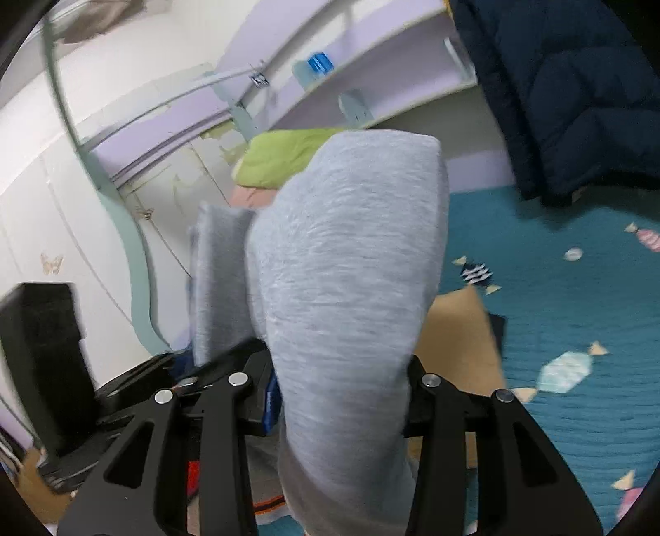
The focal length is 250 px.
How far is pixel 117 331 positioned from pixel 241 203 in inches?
35.73

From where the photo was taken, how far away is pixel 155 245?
1.03m

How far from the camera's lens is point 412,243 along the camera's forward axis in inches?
3.15

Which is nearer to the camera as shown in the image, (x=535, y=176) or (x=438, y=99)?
(x=535, y=176)

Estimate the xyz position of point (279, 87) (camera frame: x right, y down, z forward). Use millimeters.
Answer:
(-256, -892, 1007)

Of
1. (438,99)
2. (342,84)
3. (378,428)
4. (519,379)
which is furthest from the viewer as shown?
(342,84)

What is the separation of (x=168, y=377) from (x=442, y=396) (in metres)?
0.16

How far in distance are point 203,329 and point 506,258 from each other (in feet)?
2.02

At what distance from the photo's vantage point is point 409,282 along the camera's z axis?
76mm

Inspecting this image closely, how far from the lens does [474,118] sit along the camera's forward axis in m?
0.66

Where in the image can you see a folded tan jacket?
(462, 330)

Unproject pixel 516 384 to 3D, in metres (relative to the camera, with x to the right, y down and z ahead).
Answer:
(0.290, 0.183, 0.286)

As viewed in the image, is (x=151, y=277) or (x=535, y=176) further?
(x=151, y=277)

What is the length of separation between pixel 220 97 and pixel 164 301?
3.937ft

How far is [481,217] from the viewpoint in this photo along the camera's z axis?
67.6 centimetres

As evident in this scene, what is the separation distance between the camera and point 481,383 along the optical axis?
0.788ft

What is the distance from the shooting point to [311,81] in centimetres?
78.6

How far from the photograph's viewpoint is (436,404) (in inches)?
2.56
